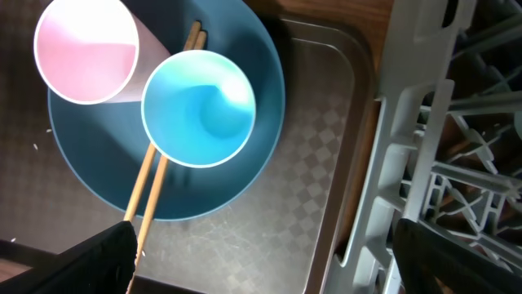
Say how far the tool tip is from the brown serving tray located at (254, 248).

approximately 18.6 centimetres

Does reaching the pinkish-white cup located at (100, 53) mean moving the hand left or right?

left

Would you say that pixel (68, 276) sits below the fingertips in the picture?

yes

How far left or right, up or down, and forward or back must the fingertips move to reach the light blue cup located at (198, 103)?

left 5.8 centimetres, up 0.4 centimetres, forward 17.1 centimetres

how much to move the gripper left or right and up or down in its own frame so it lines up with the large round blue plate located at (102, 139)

left 15.4 centimetres, down 3.0 centimetres

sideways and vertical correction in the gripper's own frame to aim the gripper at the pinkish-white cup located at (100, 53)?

left 13.6 centimetres, up 5.0 centimetres

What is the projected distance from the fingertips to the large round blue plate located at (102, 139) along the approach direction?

approximately 16.4 centimetres

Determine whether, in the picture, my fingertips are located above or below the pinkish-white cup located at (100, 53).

below

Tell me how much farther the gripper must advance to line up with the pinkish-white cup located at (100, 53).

approximately 16.4 centimetres

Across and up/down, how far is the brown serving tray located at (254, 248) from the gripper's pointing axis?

left 0.5 centimetres, down 13.4 centimetres

